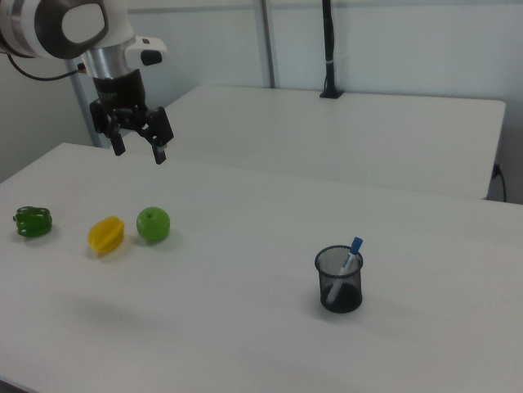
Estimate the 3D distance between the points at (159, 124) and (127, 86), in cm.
7.8
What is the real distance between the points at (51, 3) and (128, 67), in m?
0.158
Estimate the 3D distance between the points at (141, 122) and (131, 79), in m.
0.075
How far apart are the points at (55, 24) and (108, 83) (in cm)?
15.3
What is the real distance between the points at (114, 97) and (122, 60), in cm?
6.2
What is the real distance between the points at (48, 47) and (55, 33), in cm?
2.1
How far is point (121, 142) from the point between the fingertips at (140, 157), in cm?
4.8
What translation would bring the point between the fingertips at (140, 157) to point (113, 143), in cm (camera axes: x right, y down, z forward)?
-4.9, -2.5, -0.5
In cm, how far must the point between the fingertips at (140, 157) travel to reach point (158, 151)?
5.8
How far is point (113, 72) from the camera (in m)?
0.759
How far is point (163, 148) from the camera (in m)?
0.863
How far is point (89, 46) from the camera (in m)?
0.689
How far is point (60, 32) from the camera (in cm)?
64.1
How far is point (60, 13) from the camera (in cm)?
63.4
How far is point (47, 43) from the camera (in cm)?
64.4
